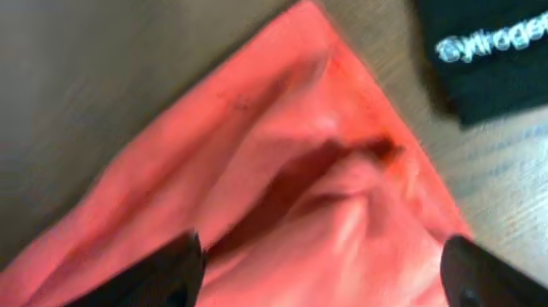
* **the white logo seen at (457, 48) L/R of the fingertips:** right
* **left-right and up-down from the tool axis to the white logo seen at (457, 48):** right: 5.9 centimeters, up: 4.4 centimeters
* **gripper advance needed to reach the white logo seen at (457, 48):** 7.4 centimeters
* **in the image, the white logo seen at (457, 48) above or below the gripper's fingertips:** above
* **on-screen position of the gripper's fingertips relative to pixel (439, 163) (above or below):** below
